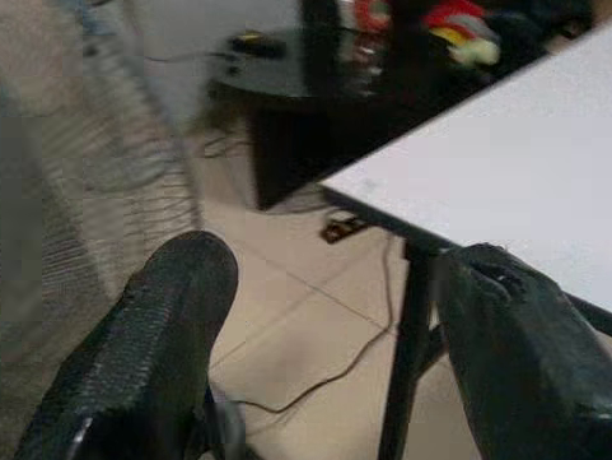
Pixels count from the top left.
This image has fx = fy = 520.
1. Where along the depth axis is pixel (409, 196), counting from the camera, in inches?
~16.6in.
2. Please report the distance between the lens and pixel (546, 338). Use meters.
~0.068m.
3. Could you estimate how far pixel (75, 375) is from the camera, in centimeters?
~6.1cm.
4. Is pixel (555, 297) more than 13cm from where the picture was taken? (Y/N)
N.
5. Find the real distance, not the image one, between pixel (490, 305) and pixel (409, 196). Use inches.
~13.9in.
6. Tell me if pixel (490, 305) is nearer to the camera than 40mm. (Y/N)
N.
